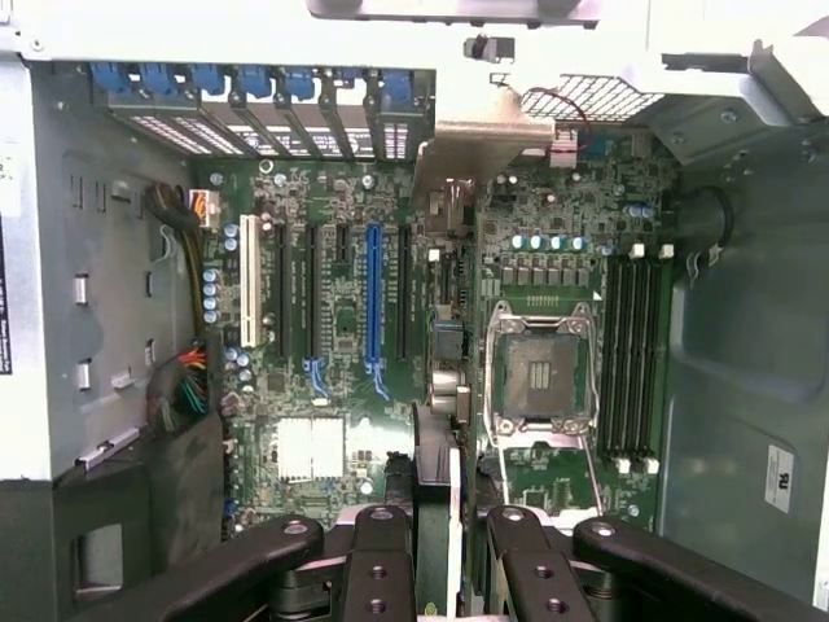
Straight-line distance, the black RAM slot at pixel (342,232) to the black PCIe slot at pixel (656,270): 8.4 inches.
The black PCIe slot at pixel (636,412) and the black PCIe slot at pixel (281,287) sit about 10.3 inches from each other.
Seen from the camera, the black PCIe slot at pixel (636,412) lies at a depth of 14.1 inches.
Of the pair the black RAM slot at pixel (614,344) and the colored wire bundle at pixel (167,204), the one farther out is the black RAM slot.
